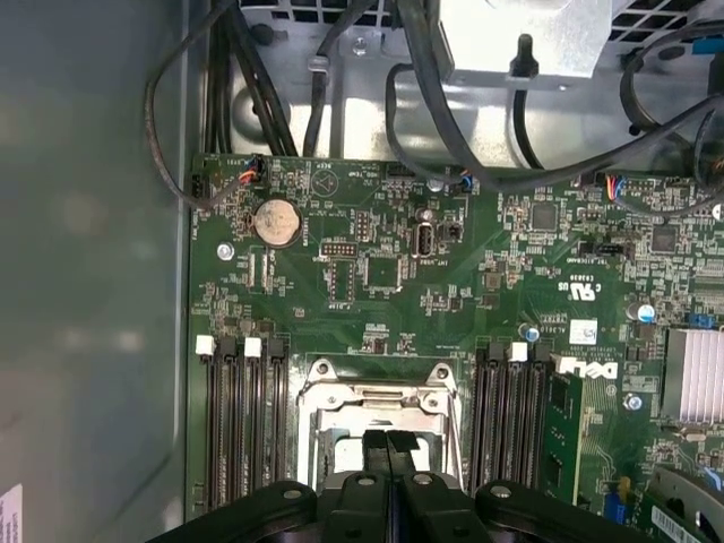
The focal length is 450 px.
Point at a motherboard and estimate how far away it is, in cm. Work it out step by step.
Position in the image: (524, 328)
Opposite edges: (189, 336), (711, 343)
Size in pixels = √((711 − 189)² + (343 − 336)²) = 522 px
Physical size ≈ 24.2 cm
Distance from the camera = focal length × physical size ÷ size in pixels = 450 × 24.2 ÷ 522 = 20.9 cm
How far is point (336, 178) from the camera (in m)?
0.207
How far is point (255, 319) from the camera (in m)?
0.209
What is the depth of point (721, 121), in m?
0.217
